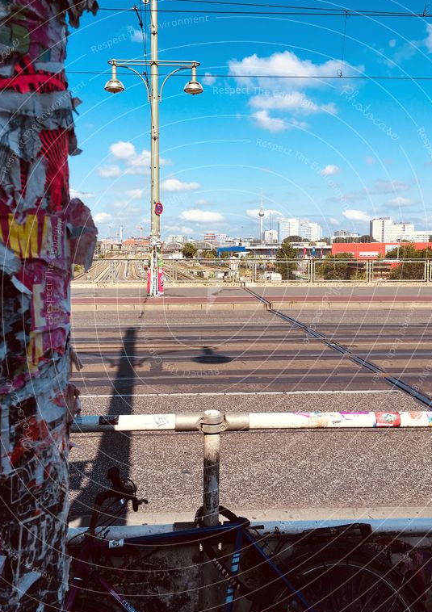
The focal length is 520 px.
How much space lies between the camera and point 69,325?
1547 mm

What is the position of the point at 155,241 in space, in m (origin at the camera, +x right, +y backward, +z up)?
(-2.12, -18.27, 2.24)

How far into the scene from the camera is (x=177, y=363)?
30.3 ft

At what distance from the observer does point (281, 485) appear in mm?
4311

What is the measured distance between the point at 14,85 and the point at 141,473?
3.87 metres

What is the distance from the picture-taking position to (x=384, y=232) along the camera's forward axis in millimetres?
71792

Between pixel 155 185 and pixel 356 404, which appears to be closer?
pixel 356 404

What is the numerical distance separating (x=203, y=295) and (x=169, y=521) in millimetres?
16981

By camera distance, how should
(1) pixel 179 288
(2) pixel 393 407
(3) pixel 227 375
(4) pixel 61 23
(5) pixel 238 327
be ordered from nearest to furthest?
(4) pixel 61 23, (2) pixel 393 407, (3) pixel 227 375, (5) pixel 238 327, (1) pixel 179 288

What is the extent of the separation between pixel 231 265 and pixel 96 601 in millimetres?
23173

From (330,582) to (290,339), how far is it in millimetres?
9214

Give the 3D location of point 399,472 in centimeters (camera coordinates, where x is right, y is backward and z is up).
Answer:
(162, -460, -147)

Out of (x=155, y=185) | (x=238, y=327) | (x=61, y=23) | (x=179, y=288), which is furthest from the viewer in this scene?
(x=179, y=288)

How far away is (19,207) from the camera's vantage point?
4.28 ft

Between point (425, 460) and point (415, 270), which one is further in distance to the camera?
point (415, 270)

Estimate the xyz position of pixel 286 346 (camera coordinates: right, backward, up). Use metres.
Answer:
(1.43, -10.60, -0.83)

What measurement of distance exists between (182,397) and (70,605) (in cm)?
514

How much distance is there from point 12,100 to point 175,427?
1.44 meters

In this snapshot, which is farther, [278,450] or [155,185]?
[155,185]

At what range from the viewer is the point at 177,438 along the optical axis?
5.56 m

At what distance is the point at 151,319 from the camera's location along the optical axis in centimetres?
1518

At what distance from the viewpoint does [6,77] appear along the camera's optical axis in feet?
4.22

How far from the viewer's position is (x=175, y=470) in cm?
467
